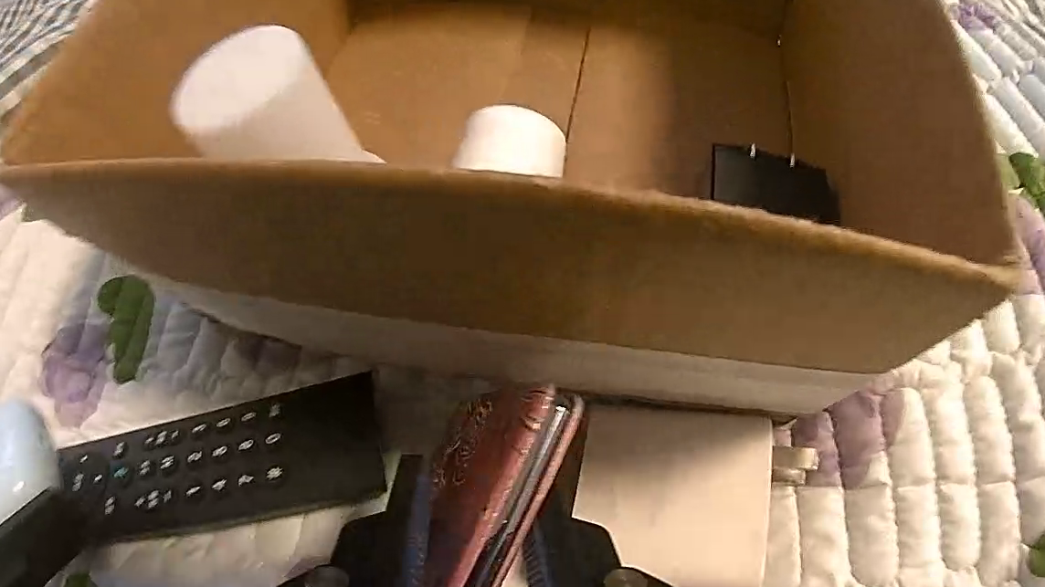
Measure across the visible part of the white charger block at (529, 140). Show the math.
Physical span ≈ 3.3 cm
Edge pixels: (463, 134), (566, 144)
Apparent span = √((566 − 463)² + (144 − 134)²) = 103 px
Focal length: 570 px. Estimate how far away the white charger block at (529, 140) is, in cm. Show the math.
Distance from the camera = focal length × physical span / apparent span = 570 × 3.3 / 103 = 18.3 cm
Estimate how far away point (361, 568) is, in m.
0.084
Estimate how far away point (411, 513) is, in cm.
9.6
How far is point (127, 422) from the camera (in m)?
0.181
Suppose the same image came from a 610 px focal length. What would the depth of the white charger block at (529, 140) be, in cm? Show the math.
Distance from the camera = focal length × physical span / apparent span = 610 × 3.3 / 103 = 19.5 cm
